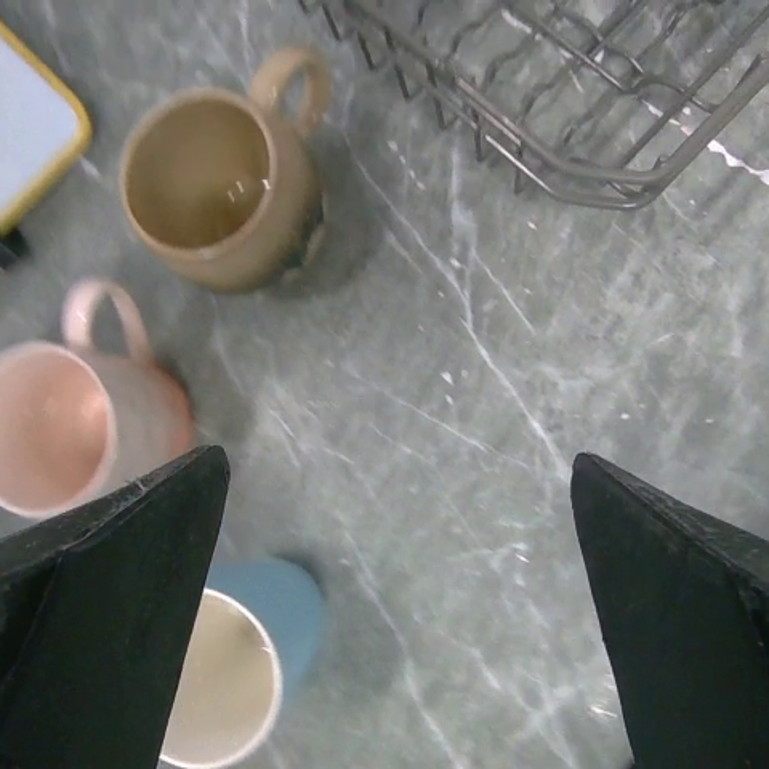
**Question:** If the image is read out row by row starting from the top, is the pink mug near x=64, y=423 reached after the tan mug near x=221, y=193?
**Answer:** Yes

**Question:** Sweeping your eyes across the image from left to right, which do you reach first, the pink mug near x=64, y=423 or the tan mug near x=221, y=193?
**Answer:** The pink mug

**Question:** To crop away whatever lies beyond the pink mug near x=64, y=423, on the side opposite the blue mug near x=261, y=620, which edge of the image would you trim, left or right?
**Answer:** Left

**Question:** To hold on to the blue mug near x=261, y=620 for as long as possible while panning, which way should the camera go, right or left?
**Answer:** Left

